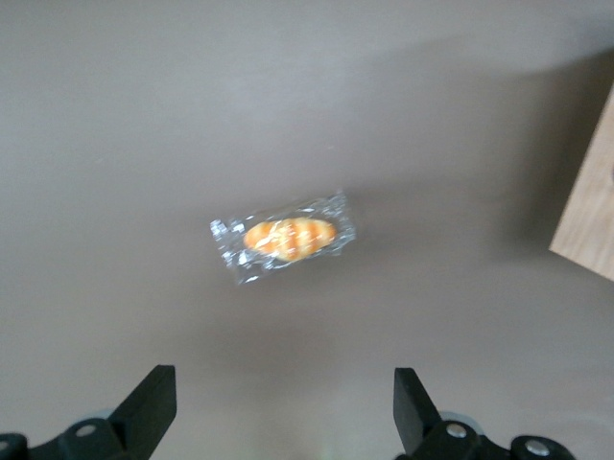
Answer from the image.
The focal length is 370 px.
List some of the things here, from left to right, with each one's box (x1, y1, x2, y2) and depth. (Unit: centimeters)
plastic wrapped bread: [210, 192, 356, 284]; 54.9 cm
light wooden box: [551, 87, 614, 281]; 43.5 cm

